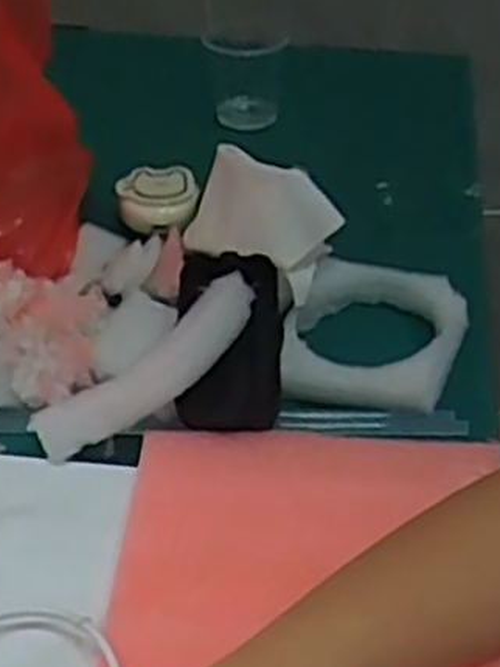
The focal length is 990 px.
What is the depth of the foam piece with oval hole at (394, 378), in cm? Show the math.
Opposite edges: (284, 334), (465, 334)
Real span: about 9.7 cm
Apparent span = 465 - 284 = 181 px
Distance = focal length * real span / apparent span = 990 * 9.7 / 181 = 53.1 cm
